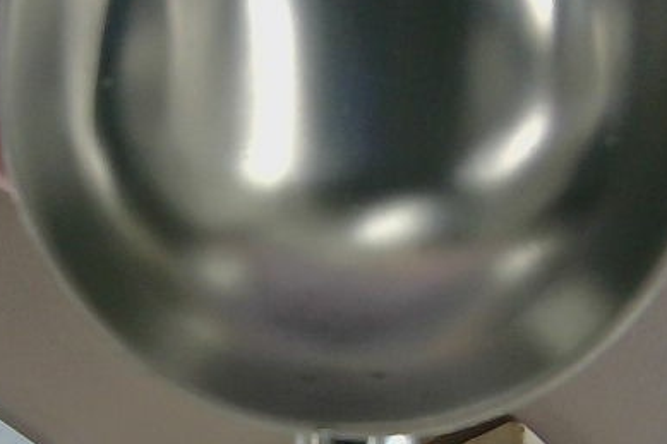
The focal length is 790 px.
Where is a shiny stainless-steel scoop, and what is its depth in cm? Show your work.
Location: (357, 136)
Edges: (69, 280), (654, 280)
Apparent span = 654 − 69 = 585 px
True span ≈ 8.1 cm
Depth = focal length × true span ÷ apparent span = 790 × 8.1 ÷ 585 = 10.9 cm
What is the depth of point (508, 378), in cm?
11.0
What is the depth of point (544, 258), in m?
0.111
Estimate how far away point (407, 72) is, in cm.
11.1
